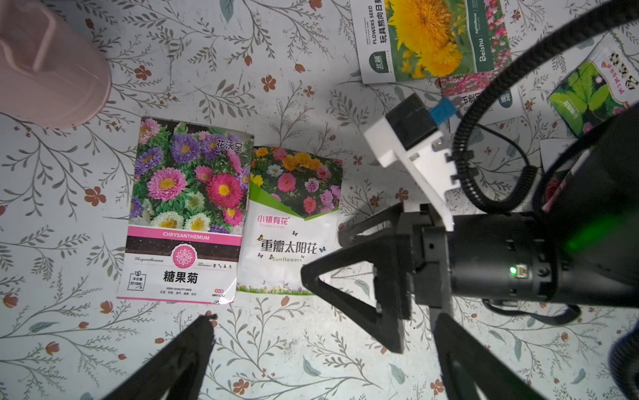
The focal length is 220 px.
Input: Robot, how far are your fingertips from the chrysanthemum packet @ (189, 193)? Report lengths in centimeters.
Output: roughly 20.6cm
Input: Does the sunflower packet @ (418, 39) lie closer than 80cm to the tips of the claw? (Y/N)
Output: Y
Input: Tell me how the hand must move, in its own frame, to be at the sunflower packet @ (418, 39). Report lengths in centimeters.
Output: right by 12.4cm, then up by 12.9cm, then forward by 27.1cm
